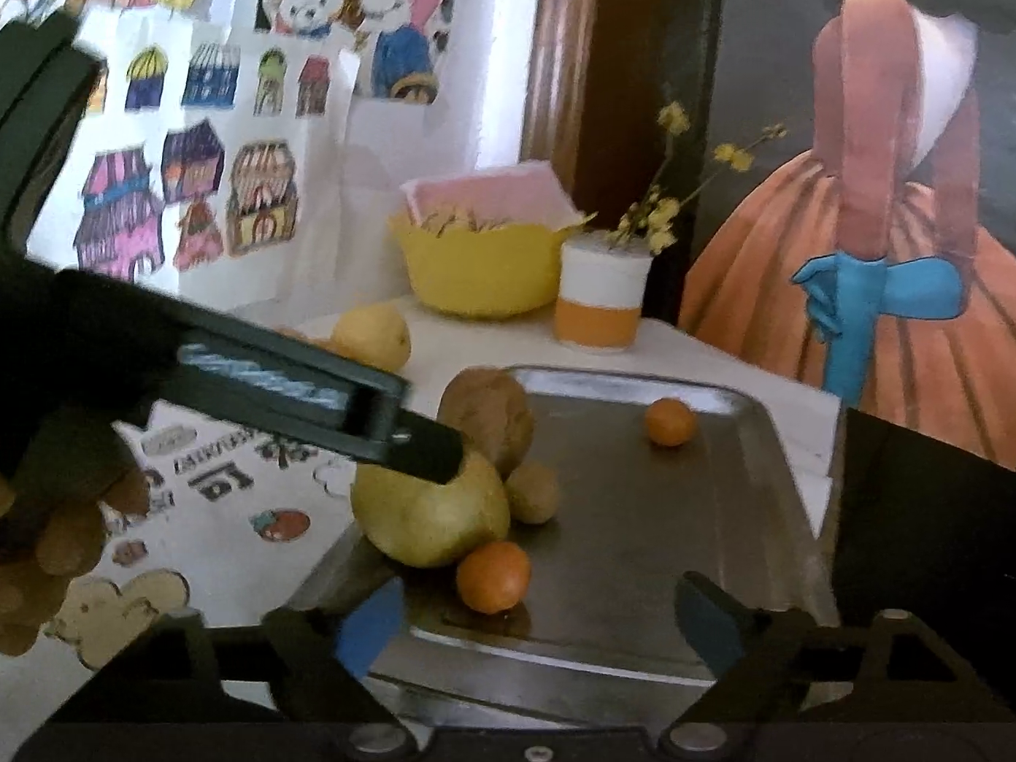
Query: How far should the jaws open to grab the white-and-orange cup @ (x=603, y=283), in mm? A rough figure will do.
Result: Roughly 76 mm.
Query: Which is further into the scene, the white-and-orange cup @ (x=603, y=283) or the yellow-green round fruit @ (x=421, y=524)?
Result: The white-and-orange cup, I'd say.
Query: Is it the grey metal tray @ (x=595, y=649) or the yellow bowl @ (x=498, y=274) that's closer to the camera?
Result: The closer one is the grey metal tray.
